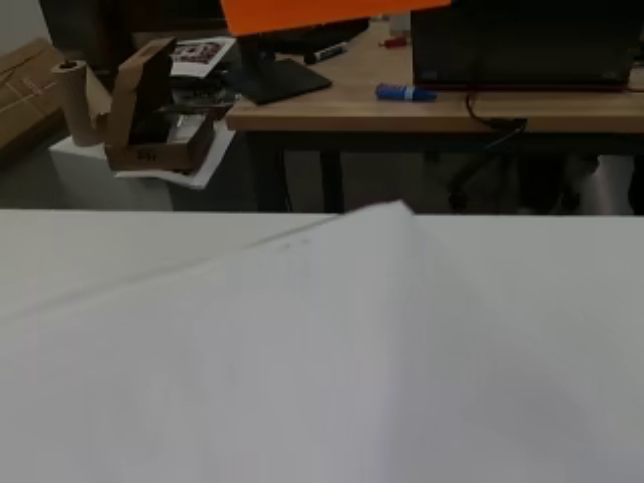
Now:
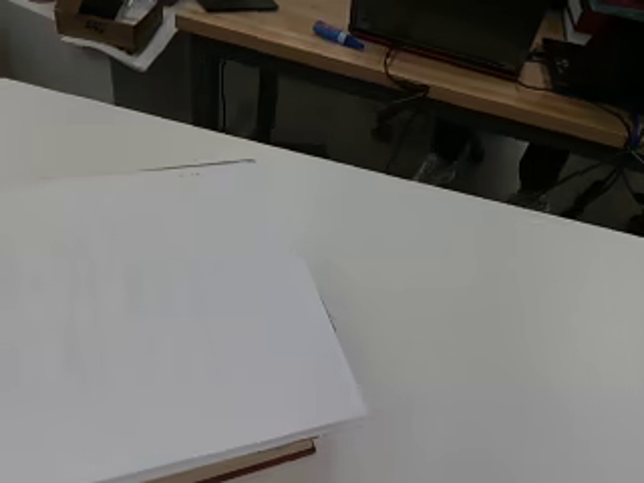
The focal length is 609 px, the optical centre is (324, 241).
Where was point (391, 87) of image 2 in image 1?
[479, 131]
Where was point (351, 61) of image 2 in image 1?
[426, 114]
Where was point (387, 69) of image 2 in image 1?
[472, 112]
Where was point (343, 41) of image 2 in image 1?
[411, 97]
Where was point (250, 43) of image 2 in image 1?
[310, 124]
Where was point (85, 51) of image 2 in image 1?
[141, 182]
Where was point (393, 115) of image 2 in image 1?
[468, 178]
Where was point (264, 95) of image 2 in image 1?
[329, 187]
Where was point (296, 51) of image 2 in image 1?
[362, 119]
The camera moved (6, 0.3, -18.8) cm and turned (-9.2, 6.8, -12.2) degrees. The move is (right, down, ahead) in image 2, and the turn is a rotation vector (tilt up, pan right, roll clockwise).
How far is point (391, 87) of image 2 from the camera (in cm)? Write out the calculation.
Match in image 1: (479, 131)
Lens distortion: small
With the camera's turn undone = (479, 131) rotated by (9.2, -6.8, 12.2) degrees = (439, 60)
Disparity in x = 439 - 391 = 48 px
Pixels from centre = 439 - 324 = 115 px
Depth = (focal length * move right - pixels from centre * move ahead) / disparity = (609 * 6 - 115 * (-18.8)) / 48 = (3654 - (-2162)) / 48 = 5816 / 48 = 121.2 cm
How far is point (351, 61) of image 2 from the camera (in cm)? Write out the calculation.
Match in image 1: (426, 114)
Lens distortion: small
With the camera's turn undone = (426, 114) rotated by (9.2, -6.8, 12.2) degrees = (392, 29)
Disparity in x = 392 - 351 = 41 px
Pixels from centre = 392 - 324 = 68 px
Depth = (focal length * move right - pixels from centre * move ahead) / disparity = (609 * 6 - 68 * (-18.8)) / 41 = (3654 - (-1278.4)) / 41 = 4932.4 / 41 = 120.3 cm
